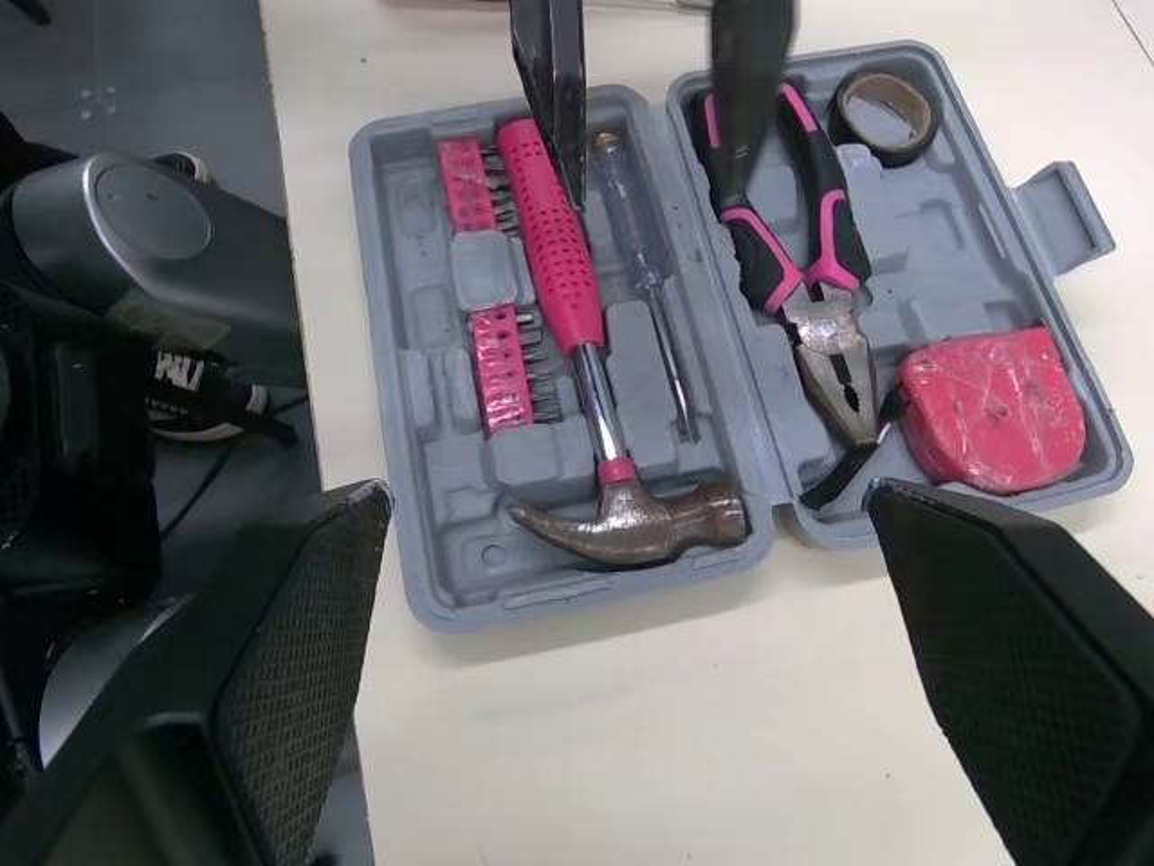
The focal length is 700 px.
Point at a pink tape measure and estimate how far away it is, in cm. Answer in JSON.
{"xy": [989, 412], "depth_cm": 23.6}
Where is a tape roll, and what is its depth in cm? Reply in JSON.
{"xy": [886, 112], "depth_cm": 29.0}
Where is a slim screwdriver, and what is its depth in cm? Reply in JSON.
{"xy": [644, 291], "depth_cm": 26.0}
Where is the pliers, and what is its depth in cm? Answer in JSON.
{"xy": [801, 276], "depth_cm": 25.5}
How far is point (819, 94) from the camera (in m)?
0.288
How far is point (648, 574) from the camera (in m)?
0.221
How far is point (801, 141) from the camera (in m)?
0.274
